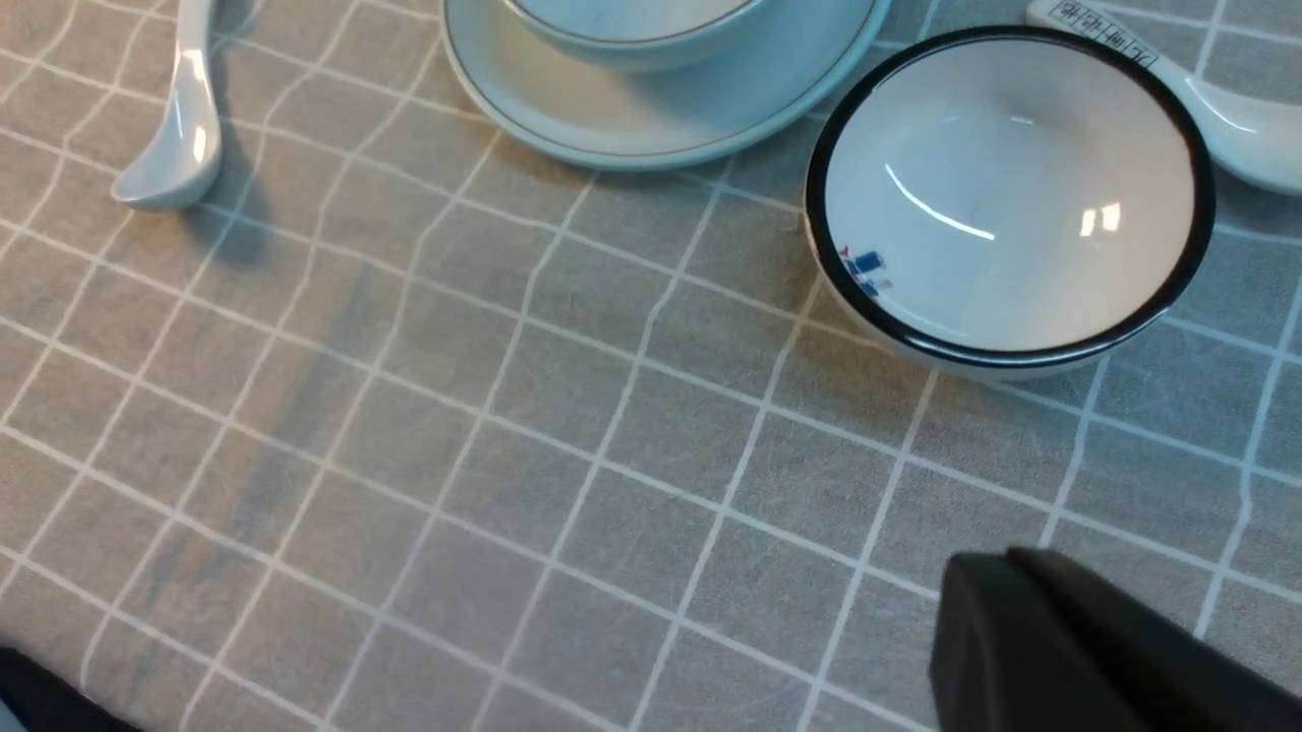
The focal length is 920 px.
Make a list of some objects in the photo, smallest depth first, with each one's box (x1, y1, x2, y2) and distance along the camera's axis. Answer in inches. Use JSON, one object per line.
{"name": "white ceramic spoon", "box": [1025, 0, 1302, 195], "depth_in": 12.1}
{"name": "light blue bowl", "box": [501, 0, 777, 73], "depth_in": 12.5}
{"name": "light blue plate", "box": [442, 0, 890, 171], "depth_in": 14.2}
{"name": "white ceramic spoon", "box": [111, 0, 222, 210], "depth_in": 15.4}

